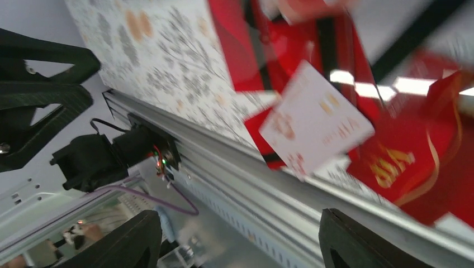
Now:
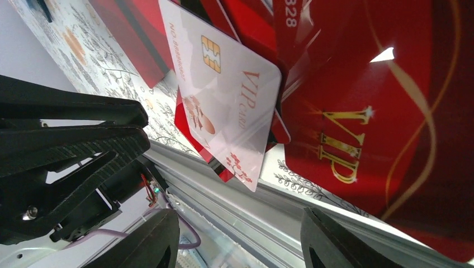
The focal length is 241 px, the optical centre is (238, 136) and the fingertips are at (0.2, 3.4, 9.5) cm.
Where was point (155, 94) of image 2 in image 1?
[236, 97]
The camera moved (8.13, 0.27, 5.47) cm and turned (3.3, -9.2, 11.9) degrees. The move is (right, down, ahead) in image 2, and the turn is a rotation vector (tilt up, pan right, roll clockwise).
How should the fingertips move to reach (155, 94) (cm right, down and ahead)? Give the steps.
Match in image 1: (236, 97)
Lens distortion: small
Without the rotation = (236, 97) rotated by (-3.3, 9.2, -11.9) degrees = (268, 108)
Disparity in x = 268 − 155 = 113 px
Pixels from centre = 268 − 238 = 30 px
Depth = (focal length × move right − pixels from centre × move ahead) / disparity = (241 × 8.13 − 30 × 5.47) / 113 = (1959.33 − 164.1) / 113 = 1795.23 / 113 = 15.9 cm
Right of the camera = (x − centre x) × depth / focal length = (155 − 238) × 15.9 / 241 = -5.5 cm
Down from the camera = (y − centre y) × depth / focal length = (94 − 136) × 15.9 / 241 = -2.8 cm
From the fingertips = (right, down, depth) − fingertips = (-5.5, -2.8, 15.9) − (0.2, 3.4, 9.5) = (-5.7, -6.2, 6.4) cm
Would the fingertips close on that exact spot? no
